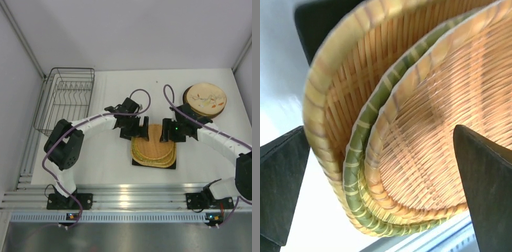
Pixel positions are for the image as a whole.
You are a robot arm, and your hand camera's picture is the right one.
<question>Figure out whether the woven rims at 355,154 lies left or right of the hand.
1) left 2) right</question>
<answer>1)</answer>
